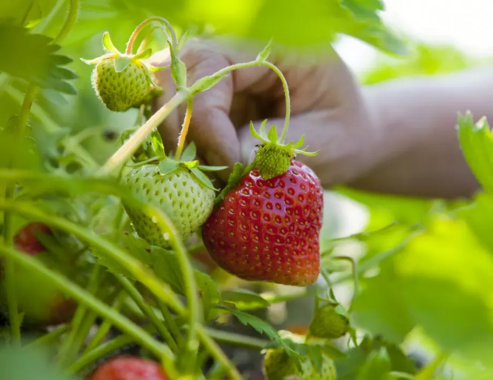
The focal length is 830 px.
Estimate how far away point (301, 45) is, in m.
0.170
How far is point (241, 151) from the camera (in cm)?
32.7
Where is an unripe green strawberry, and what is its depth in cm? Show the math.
Pixel: (169, 199)
Endpoints: (124, 182), (210, 211)
Span in the image = sqrt((210 - 124)^2 + (211 - 182)^2) = 91 px
Real span ≈ 3.0 cm
Depth = focal length * real span / span in the image = 830 * 3.0 / 91 = 27.4 cm
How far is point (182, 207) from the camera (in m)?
0.272
